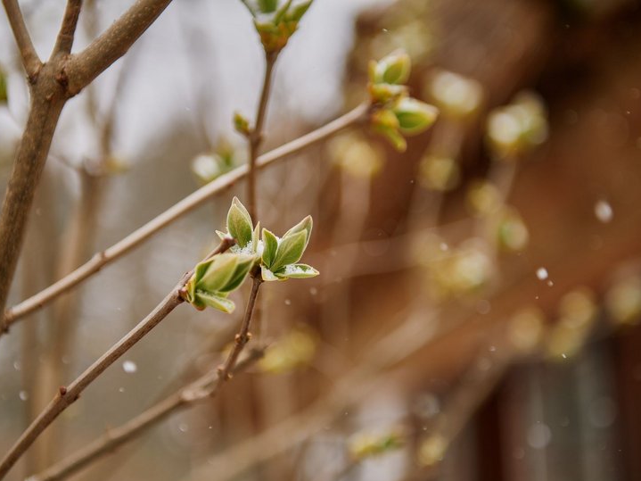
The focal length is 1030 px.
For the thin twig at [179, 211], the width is 0.2 inches.
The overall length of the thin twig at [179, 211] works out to 6.1 inches.
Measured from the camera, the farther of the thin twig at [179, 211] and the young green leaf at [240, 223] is the thin twig.
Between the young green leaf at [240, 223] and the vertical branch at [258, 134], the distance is 3.3 inches.
